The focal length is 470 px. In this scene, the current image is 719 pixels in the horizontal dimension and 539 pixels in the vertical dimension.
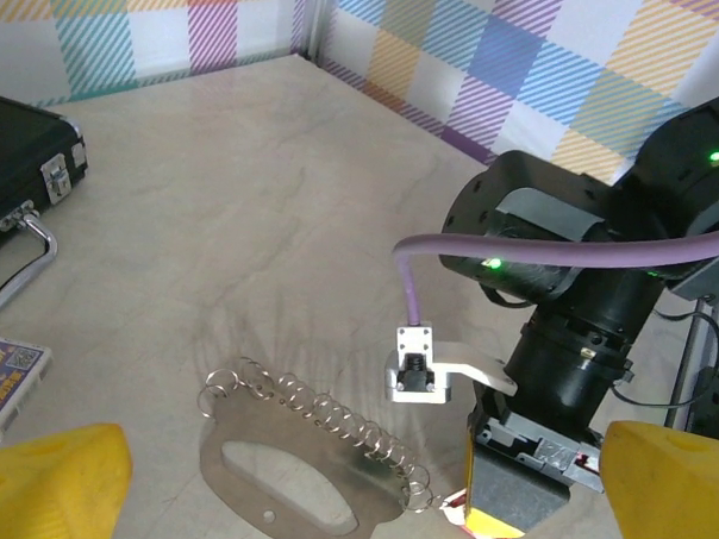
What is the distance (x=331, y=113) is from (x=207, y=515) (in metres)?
0.558

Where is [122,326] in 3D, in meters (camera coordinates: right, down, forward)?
(-0.184, 0.044, 0.359)

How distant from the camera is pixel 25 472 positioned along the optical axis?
7.2cm

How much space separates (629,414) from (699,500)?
413mm

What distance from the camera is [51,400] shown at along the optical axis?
30.8cm

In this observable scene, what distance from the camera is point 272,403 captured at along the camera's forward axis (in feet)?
1.131

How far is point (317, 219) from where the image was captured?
50.8cm

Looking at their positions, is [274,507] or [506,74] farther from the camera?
[506,74]

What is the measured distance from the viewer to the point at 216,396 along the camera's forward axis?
13.32 inches

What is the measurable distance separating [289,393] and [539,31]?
59.1 cm

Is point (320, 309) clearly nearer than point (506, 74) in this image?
Yes

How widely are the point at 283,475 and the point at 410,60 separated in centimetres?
68.6

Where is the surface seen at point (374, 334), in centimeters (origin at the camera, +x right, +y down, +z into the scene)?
(1.3, 5.8, 41.4)

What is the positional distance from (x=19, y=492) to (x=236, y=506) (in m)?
0.254

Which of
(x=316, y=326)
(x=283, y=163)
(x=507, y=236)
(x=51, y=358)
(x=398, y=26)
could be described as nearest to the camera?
(x=507, y=236)

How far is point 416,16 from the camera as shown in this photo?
737mm

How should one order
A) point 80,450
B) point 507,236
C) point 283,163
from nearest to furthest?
point 80,450
point 507,236
point 283,163

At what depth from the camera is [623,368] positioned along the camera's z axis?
263mm

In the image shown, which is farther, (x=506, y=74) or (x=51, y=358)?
(x=506, y=74)

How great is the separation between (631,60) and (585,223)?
1.639 ft

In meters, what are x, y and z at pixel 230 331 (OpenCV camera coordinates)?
(-0.105, 0.051, 0.381)

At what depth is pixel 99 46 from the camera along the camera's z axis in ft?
1.884

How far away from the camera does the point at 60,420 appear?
0.301m
